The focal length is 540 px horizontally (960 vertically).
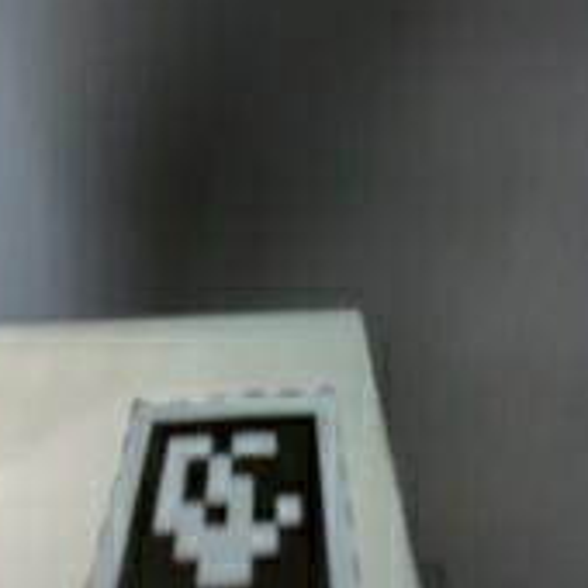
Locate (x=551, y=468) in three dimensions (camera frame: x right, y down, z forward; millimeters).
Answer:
(70, 27, 150)

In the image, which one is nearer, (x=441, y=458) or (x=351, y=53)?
(x=351, y=53)

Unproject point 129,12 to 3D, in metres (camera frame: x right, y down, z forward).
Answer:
(-0.036, -0.035, 0.121)

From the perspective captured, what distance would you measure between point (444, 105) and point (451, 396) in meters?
0.04

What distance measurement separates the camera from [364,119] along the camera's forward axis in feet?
0.42

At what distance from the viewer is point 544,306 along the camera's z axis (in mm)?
140

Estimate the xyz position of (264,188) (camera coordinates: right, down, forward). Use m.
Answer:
(-0.007, -0.014, 0.130)

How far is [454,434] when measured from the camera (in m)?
0.15

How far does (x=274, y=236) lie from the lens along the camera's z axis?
0.13 meters

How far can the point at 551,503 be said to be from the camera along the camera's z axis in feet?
0.50

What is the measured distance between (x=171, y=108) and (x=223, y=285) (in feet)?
0.09

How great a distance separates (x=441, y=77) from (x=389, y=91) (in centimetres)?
1.2

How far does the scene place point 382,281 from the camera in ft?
0.45

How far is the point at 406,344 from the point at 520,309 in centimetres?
2.9

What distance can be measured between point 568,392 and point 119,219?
11.8 centimetres

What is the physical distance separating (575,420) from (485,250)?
39 mm

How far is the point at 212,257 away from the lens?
0.13m

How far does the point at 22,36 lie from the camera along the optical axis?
12.0cm

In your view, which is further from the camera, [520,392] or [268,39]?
[520,392]

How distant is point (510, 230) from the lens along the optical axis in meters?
0.14

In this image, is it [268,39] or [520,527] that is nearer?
[268,39]
